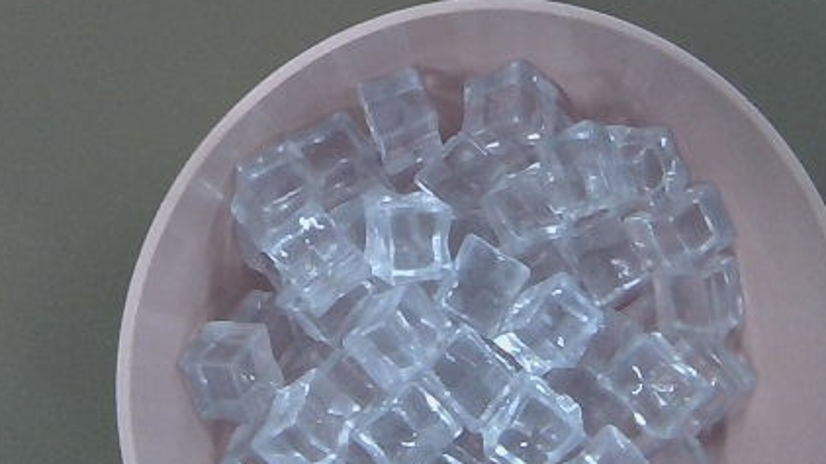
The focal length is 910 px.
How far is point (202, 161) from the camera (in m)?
0.232
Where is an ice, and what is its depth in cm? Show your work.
Position in the image: (229, 367)
Edge pixels: (213, 321), (248, 419)
Size in the image = √((248 - 213)² + (419 - 321)²) = 104 px
Physical size ≈ 3.0 cm
Depth = focal length × physical size / size in the image = 910 × 3.0 / 104 = 26.2 cm
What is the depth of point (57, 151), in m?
0.326
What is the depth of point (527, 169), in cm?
27.7
